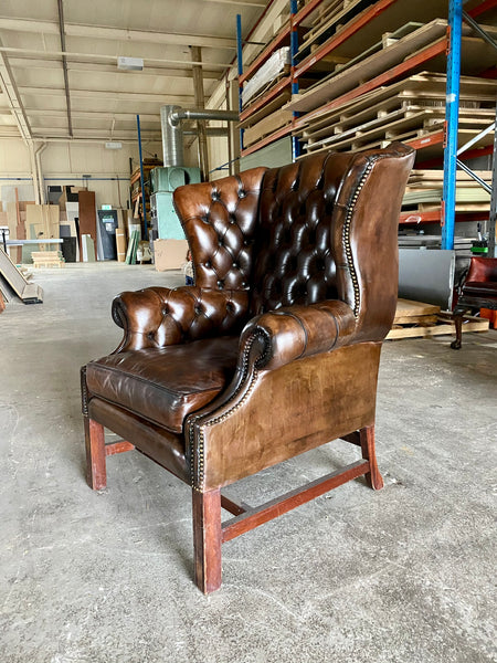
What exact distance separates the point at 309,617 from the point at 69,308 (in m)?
5.23

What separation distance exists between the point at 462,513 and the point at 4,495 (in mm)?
1450

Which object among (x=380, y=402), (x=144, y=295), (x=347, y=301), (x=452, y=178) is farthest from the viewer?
(x=452, y=178)

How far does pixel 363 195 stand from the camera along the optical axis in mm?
1288

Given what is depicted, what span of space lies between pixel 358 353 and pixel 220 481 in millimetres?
565

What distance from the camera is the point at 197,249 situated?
1829 millimetres

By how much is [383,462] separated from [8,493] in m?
1.31

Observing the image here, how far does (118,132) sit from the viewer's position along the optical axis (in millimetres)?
15383

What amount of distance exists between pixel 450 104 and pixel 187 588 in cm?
367

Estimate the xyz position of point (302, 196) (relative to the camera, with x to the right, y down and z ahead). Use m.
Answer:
(0.18, -0.46, 1.62)

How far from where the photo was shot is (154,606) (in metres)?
1.06

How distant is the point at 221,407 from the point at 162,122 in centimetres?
1009

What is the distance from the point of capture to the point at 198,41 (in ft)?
28.9

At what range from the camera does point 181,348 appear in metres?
1.53

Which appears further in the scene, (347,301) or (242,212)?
(242,212)

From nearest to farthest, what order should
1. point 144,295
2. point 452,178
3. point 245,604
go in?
point 245,604, point 144,295, point 452,178

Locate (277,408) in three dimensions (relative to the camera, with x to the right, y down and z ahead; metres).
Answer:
(0.07, 0.19, 1.20)

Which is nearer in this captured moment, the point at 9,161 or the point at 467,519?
the point at 467,519

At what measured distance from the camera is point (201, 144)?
10.2 m

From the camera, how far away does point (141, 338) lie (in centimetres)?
157

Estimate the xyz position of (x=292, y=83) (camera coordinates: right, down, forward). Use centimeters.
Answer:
(50, -282, 541)

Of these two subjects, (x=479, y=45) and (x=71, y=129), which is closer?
(x=479, y=45)

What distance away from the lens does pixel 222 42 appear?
29.5 feet
